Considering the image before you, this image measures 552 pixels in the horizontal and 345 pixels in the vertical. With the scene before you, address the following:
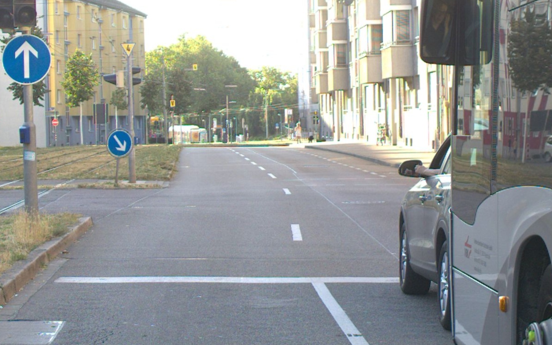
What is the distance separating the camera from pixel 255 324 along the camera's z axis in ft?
40.3

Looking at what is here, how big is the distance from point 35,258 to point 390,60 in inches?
2349

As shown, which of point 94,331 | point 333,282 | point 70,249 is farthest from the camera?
point 70,249

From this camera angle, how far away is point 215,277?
15.9 metres

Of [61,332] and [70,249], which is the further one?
[70,249]

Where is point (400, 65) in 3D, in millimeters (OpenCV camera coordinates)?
(5250, -4510, 67284)

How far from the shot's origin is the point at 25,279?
47.4 ft

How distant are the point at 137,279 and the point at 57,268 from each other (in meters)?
1.19

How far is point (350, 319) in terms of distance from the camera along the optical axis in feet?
41.6

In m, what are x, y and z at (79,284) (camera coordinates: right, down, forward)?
(-1.88, 1.06, 15.20)

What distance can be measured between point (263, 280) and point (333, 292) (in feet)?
3.59

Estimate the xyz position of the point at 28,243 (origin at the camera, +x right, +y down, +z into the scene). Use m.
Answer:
(-2.89, 0.83, 18.46)

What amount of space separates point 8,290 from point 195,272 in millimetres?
3161

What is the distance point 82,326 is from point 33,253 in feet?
14.7

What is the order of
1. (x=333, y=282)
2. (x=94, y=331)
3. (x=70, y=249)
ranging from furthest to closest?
(x=70, y=249)
(x=333, y=282)
(x=94, y=331)

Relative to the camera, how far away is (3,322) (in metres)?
12.5

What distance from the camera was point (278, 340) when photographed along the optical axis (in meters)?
11.5

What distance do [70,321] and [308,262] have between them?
5359 mm

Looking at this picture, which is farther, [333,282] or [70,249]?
[70,249]

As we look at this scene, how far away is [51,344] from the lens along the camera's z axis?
11.6 meters

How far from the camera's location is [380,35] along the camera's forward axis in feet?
246

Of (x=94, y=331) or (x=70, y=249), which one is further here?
(x=70, y=249)

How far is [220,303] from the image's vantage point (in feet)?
45.0
